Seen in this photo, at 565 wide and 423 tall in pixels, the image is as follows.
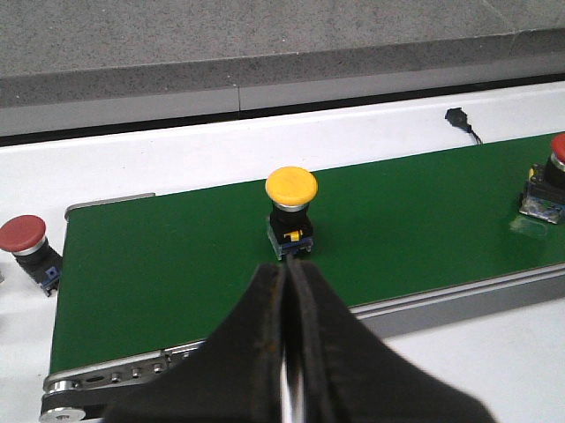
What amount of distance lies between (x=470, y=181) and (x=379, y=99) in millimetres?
245

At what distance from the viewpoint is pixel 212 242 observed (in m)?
0.369

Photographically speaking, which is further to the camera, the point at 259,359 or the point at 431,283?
the point at 431,283

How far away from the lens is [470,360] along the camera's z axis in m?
0.370

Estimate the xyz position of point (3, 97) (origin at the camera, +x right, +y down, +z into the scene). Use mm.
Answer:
(-321, -109, 500)

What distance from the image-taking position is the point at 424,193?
40.8 cm

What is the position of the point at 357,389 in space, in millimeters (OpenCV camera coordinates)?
(10, 28, 62)

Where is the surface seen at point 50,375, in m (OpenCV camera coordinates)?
(-0.156, 0.123, 0.292)

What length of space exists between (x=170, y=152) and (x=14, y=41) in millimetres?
230

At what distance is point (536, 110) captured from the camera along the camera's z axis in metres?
0.616

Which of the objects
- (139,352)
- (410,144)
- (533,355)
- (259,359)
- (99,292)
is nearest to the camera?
(259,359)

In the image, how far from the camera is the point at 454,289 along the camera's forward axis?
0.345 metres

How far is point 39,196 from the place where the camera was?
49.1 centimetres

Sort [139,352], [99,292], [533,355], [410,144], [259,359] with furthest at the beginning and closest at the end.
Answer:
[410,144], [533,355], [99,292], [139,352], [259,359]

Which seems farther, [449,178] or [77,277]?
[449,178]

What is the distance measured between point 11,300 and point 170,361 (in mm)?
198

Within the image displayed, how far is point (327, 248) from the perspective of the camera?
36.5 cm

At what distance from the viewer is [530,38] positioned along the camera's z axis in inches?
23.06

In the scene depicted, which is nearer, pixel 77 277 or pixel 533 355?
pixel 77 277

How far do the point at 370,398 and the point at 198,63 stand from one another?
1.657 ft

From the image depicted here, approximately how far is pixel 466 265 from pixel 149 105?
413 millimetres

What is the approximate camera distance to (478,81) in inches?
25.22

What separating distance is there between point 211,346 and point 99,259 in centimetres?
31.4
